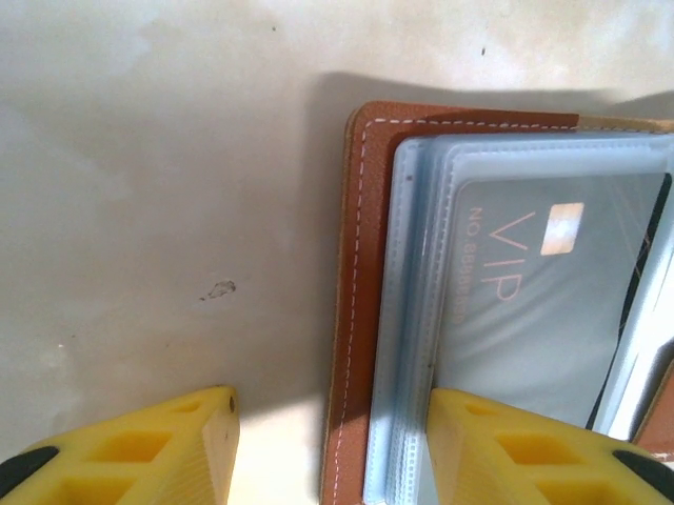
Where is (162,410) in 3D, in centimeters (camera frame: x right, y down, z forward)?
(-3.1, 2.9, 7.6)

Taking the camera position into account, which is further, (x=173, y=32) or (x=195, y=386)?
(x=195, y=386)

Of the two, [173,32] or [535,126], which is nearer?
[173,32]

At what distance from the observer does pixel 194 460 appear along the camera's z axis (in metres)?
0.07

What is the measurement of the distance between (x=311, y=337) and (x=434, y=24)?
2.74 inches

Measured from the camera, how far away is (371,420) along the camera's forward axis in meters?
0.09

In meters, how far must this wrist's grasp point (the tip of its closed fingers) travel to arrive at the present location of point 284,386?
0.01

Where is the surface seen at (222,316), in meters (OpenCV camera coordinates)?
(-0.022, 0.012, 0.086)

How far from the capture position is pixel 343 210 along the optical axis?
0.08m

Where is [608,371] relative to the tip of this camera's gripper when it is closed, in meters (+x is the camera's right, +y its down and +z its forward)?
(0.071, -0.004, 0.012)

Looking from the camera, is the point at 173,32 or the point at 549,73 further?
the point at 549,73

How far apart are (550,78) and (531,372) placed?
0.07 meters

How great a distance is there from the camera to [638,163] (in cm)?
8.4

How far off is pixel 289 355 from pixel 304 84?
2.25 inches

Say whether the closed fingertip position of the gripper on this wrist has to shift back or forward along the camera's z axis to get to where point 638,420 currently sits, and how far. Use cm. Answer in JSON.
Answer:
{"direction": "forward", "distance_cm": 2.7}

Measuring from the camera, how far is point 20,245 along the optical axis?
7.0 cm

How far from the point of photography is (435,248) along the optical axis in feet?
0.25

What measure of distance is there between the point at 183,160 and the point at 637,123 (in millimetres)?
106

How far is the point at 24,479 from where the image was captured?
0.06 metres

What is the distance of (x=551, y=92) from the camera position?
93mm

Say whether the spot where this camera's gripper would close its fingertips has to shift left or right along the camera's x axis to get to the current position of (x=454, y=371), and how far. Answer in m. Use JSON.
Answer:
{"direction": "right", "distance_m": 0.026}

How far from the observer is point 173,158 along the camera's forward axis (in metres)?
0.07

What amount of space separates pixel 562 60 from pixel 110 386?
0.393 ft

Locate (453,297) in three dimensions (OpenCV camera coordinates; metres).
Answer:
(0.024, 0.008, 0.082)
